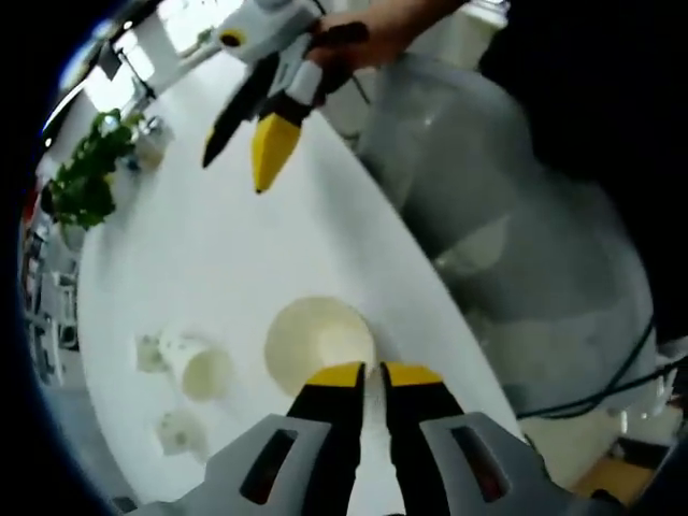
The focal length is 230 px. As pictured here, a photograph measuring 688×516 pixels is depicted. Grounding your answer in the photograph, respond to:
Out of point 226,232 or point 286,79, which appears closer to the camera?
point 286,79

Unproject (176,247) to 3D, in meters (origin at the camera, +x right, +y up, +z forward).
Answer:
(-0.317, 0.028, 0.279)

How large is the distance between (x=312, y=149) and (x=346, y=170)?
0.241 feet

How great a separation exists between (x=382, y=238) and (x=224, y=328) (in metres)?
0.224

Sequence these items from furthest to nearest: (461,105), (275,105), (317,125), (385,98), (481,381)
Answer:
(317,125), (385,98), (481,381), (461,105), (275,105)

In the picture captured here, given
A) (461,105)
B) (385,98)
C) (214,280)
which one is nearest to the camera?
(461,105)

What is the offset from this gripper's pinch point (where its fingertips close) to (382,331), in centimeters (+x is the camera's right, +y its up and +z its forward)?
(1.6, -1.7, 10.1)

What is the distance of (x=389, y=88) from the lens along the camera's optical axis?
8.52 inches

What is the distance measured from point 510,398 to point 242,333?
0.330 metres

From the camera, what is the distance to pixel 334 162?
293 millimetres

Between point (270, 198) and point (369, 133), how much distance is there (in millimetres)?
166

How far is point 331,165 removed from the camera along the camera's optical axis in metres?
0.292

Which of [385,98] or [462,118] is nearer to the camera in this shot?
[462,118]

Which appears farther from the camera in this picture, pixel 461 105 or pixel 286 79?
pixel 461 105

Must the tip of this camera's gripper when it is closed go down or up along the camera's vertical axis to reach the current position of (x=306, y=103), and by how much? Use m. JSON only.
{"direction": "up", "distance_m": 0.157}

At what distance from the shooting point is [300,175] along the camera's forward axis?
0.954 ft

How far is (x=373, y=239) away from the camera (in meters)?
0.255

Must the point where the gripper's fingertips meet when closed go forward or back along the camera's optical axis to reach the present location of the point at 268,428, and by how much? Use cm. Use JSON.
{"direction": "back", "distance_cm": 7.4}

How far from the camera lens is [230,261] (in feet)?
0.858

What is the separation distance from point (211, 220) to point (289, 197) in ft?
0.452

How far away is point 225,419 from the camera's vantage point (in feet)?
0.657

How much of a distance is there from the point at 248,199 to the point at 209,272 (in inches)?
4.65

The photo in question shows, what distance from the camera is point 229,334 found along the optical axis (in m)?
0.234

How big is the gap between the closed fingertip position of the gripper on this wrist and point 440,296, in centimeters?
13.3

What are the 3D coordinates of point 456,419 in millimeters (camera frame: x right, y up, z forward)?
(28, -50, 58)

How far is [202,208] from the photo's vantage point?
0.970 ft

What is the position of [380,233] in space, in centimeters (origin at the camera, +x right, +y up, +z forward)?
(1.3, 3.5, 25.6)
